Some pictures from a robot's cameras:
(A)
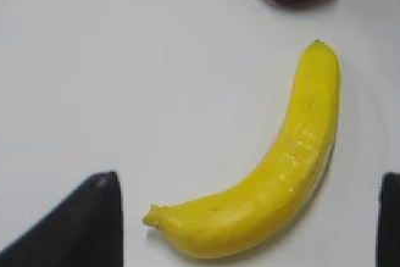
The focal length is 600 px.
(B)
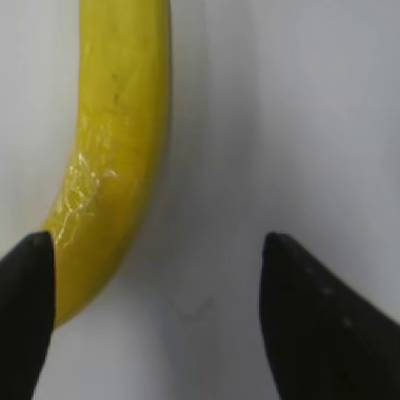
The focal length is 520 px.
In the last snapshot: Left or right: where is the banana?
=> Left
